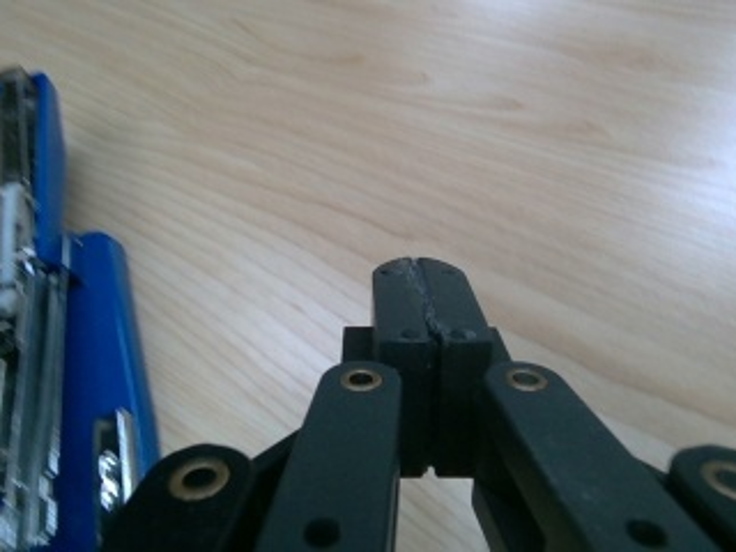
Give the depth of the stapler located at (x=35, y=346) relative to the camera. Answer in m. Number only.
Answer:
0.146
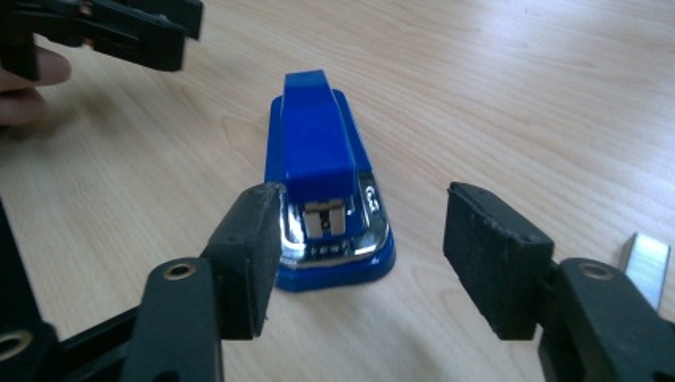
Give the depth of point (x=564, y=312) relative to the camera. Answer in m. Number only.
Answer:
0.062
